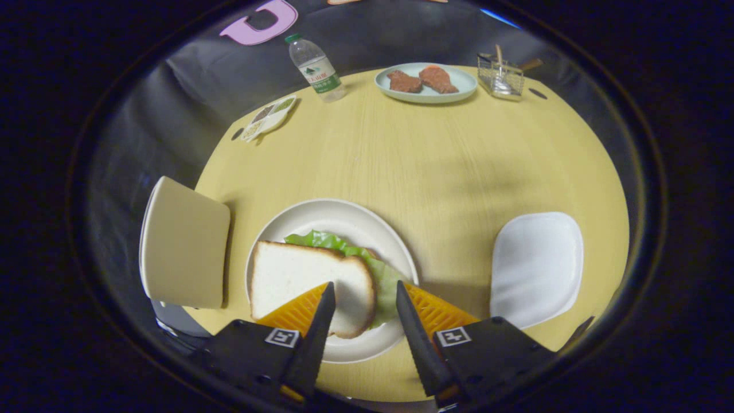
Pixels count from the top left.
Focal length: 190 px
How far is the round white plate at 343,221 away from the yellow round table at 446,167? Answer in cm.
approx. 15cm
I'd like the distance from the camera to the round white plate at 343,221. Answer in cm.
approx. 21cm
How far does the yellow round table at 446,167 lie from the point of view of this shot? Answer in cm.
approx. 22cm
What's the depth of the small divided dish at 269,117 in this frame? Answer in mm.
approx. 365mm
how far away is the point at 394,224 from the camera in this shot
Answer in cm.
approx. 20cm
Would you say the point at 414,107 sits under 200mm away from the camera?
no
